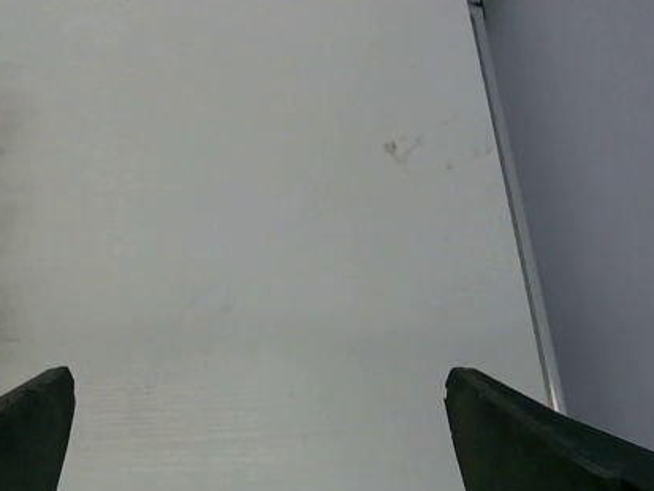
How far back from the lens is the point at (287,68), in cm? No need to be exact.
55 centimeters
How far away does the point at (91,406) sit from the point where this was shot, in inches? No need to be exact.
15 inches
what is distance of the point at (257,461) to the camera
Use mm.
408 millimeters
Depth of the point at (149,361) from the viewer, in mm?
415 millimeters
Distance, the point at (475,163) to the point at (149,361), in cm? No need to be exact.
33 centimeters
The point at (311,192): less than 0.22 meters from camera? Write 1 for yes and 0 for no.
0
